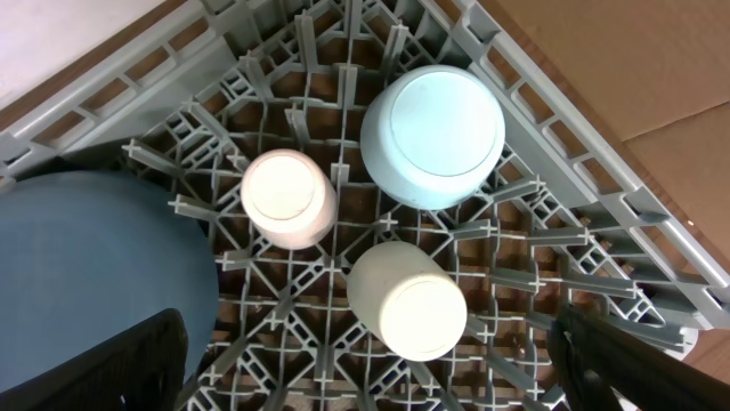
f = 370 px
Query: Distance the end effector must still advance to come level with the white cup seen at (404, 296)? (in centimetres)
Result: About 11 cm, forward only.
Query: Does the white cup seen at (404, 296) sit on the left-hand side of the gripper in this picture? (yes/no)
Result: No.
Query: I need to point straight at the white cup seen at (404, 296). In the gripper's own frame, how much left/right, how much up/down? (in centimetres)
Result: Move the gripper 3 cm to the right and 7 cm down.
